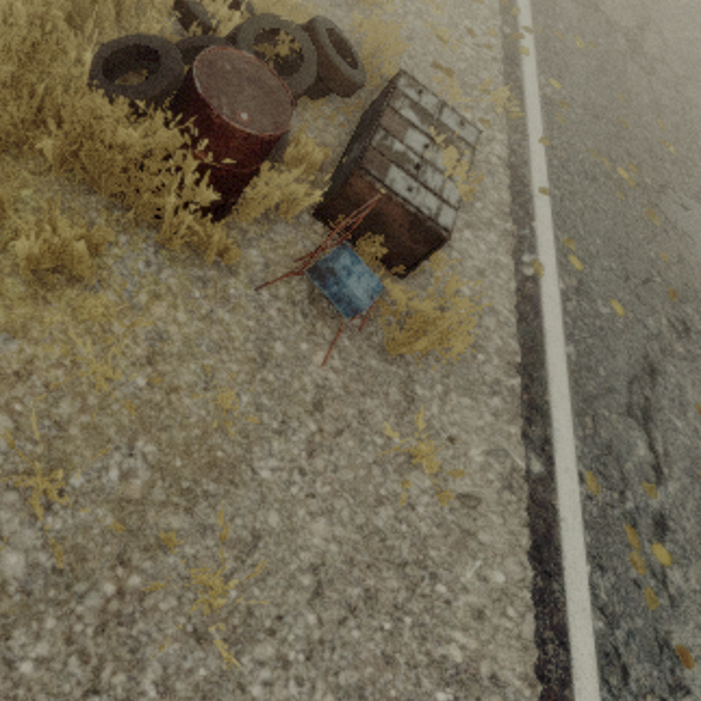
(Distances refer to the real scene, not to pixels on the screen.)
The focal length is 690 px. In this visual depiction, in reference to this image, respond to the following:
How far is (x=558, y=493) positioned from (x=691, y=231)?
385 cm

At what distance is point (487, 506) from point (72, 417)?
249 cm

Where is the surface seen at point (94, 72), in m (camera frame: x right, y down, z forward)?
(-1.50, -1.62, 3.84)

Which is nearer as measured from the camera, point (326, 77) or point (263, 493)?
point (263, 493)

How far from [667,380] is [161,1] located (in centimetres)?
468

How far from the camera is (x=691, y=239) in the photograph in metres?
7.09

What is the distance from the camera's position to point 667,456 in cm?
526

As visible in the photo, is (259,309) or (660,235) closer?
(259,309)

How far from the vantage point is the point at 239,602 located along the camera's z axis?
318cm

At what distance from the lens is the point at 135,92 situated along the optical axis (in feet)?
12.3

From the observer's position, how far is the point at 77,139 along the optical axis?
3368 millimetres

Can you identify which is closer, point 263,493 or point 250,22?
point 263,493

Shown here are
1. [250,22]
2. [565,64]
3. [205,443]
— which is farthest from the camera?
[565,64]

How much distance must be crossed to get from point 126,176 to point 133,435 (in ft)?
4.47

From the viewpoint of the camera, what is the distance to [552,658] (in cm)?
398

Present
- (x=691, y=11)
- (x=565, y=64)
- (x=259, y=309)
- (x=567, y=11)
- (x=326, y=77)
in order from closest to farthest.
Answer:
(x=259, y=309)
(x=326, y=77)
(x=565, y=64)
(x=567, y=11)
(x=691, y=11)

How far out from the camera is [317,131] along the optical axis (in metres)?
5.09

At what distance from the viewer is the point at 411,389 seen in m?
4.43

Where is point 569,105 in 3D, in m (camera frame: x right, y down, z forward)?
(2.07, -2.40, 7.11)

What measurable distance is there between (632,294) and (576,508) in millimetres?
2283

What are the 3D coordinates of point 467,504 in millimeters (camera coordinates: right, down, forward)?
(653, 903, 4246)

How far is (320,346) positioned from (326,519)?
3.42ft

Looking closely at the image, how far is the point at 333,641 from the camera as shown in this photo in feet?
11.1
